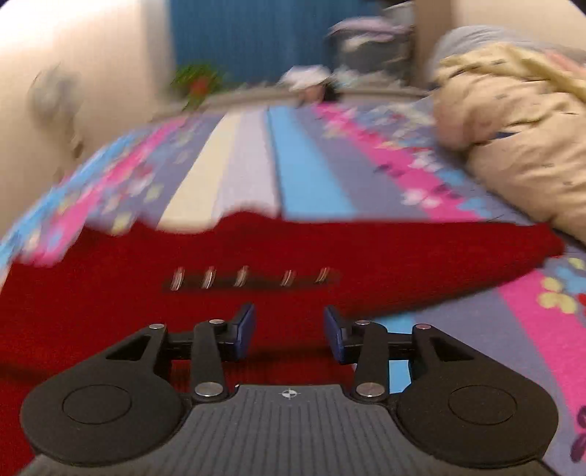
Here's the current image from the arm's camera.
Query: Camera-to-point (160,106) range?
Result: 1633 mm
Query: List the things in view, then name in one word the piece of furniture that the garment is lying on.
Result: Bed
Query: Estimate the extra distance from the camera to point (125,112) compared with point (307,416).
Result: 1468 mm
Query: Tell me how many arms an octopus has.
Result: An octopus has eight arms.
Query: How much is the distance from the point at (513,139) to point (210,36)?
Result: 2399 mm
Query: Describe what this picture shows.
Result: A dark red garment is spread out on a bed with a colorful striped and patterned cover, with bunched-up bedding to the right and black gripper fingers in the foreground.
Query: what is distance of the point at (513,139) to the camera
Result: 343 mm
